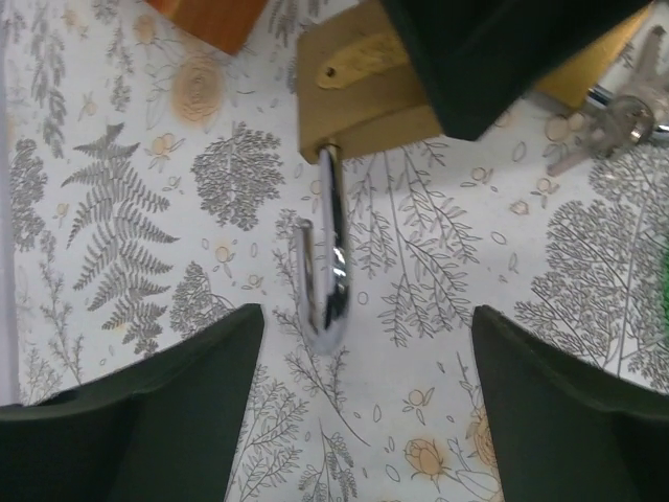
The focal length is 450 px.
In camera coordinates, point [510, 84] has a depth of 0.110 m.
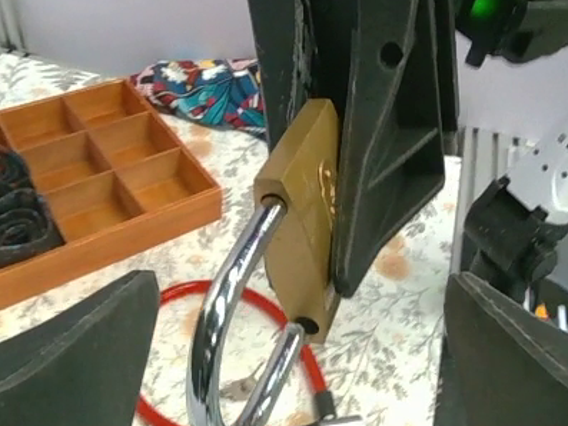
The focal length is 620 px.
In camera coordinates, point [478, 256] has a depth of 0.622 m.
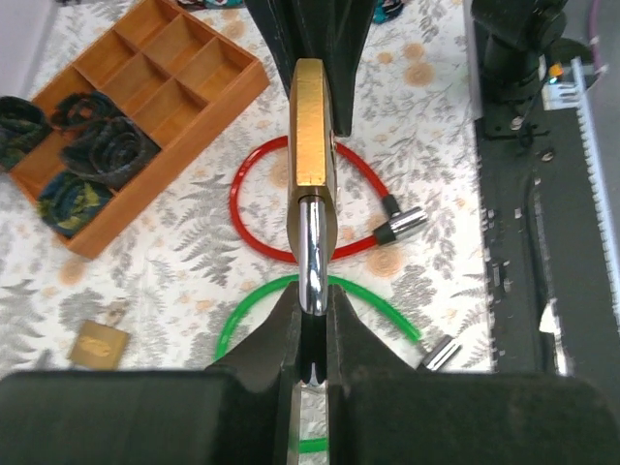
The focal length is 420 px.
In camera coordinates, point [143, 414] has a depth of 0.032 m.
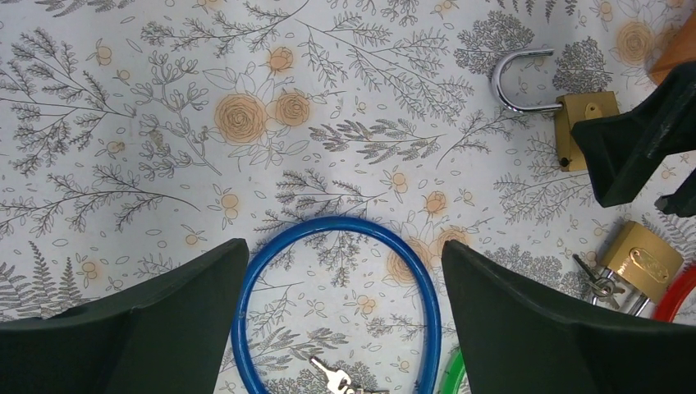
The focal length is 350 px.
In camera coordinates, point [23, 38] has a depth of 0.251 m.
